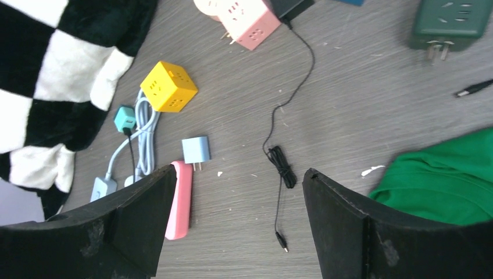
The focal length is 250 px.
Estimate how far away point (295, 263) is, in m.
0.379
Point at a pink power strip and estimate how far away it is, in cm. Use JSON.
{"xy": [177, 229], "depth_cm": 42.4}
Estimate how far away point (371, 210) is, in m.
0.083
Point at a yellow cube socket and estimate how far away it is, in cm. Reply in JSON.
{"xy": [168, 87], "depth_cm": 39.4}
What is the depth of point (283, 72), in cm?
36.7
